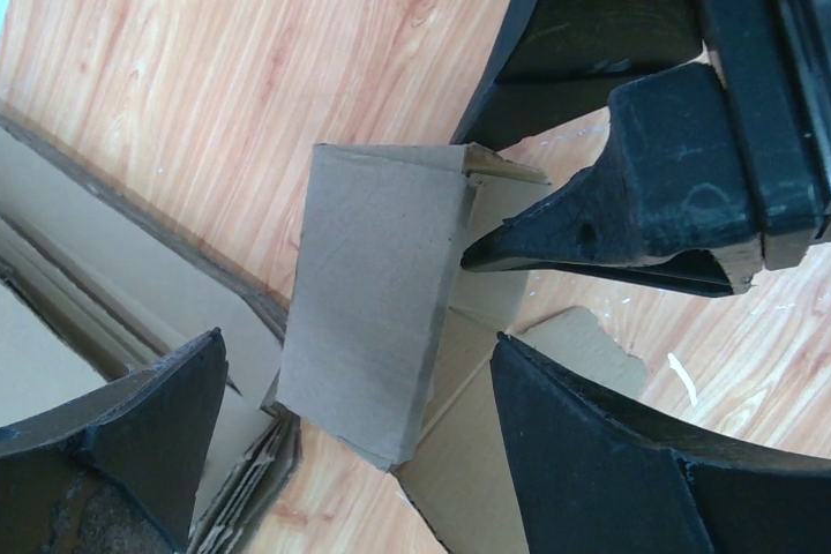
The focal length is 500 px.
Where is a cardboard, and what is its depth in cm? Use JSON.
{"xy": [403, 201], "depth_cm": 14.5}
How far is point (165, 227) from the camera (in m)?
0.38
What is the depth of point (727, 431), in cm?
29.0
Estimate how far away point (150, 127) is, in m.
0.39
